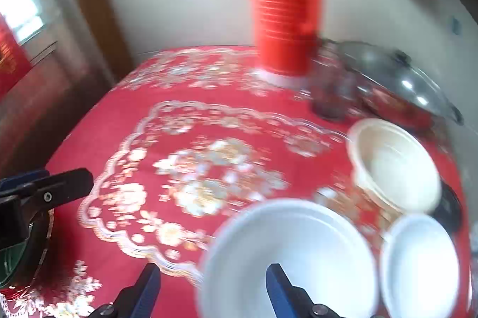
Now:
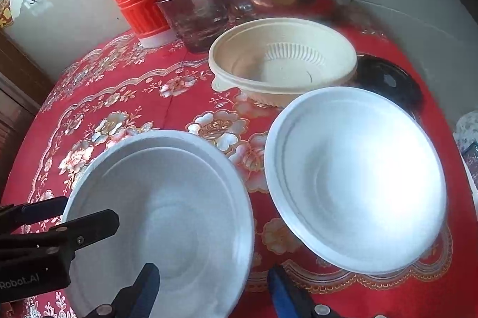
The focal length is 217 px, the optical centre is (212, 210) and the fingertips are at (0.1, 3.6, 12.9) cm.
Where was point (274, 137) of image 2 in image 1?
[392, 244]
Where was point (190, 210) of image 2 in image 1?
[314, 272]
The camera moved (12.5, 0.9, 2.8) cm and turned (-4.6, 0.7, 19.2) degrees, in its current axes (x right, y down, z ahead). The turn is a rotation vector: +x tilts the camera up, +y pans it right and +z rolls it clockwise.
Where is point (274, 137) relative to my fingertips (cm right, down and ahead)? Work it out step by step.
Same point in image 1: (392, 244)
Lens distortion: too large to triangulate
Estimated depth: about 12.3 cm
Right of the camera: about 3.8 cm
Down from the camera: about -4.5 cm
Offset = (right, down, depth) - fingertips = (3.8, -4.5, 12.3) - (0.1, 3.6, 12.9) = (3.7, -8.1, -0.6) cm
Would closing now pinch that exact spot? no
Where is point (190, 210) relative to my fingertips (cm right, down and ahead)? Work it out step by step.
Same point in image 1: (314, 272)
Lens distortion: too large to triangulate
Estimated depth: about 16.1 cm
Right of the camera = (x - centre x) * depth / focal length = (190 - 212) * 16.1 / 217 = -1.6 cm
Down from the camera = (y - centre y) * depth / focal length = (210 - 210) * 16.1 / 217 = 0.0 cm
Offset = (right, down, depth) - fingertips = (-1.6, 0.0, 16.1) - (0.1, 3.6, 12.9) = (-1.7, -3.6, 3.2) cm
Would closing now pinch that exact spot? no
